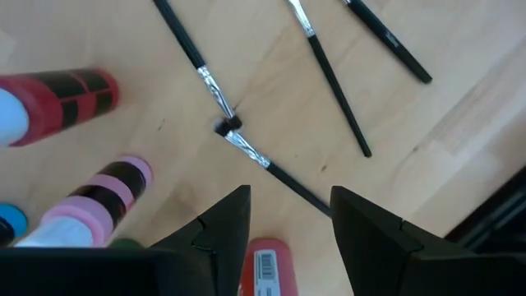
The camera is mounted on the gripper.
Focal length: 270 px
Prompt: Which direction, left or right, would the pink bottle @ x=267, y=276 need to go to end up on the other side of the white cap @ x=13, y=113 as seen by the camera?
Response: left

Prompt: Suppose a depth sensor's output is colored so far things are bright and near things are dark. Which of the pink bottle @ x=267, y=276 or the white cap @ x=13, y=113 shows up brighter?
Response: the pink bottle

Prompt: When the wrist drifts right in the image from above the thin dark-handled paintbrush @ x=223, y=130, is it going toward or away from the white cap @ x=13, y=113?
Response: away from

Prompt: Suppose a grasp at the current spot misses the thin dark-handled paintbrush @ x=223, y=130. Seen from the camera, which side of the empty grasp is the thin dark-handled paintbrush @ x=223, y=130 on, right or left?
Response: left

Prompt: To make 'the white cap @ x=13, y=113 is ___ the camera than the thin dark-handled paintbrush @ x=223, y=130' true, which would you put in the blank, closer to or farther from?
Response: closer to

